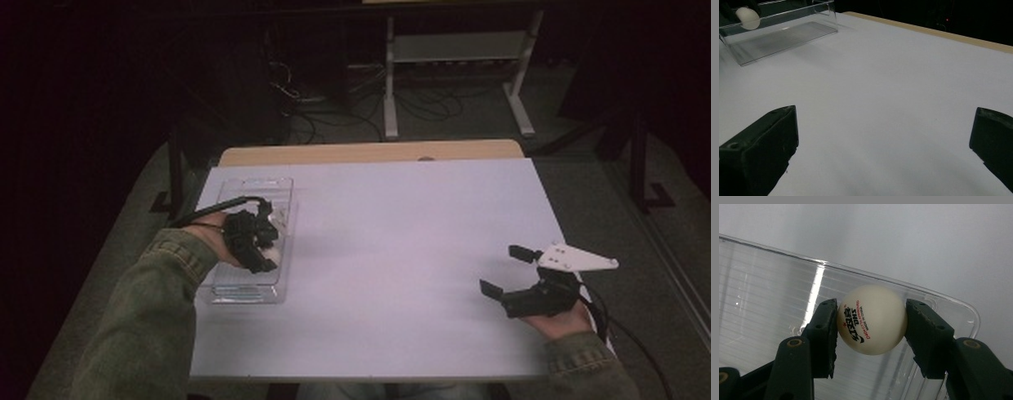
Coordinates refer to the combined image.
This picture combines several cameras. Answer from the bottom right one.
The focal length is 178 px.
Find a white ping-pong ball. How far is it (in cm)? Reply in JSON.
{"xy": [871, 318], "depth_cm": 7.8}
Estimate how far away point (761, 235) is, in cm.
19.8
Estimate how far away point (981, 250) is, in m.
0.16
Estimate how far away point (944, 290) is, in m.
0.17
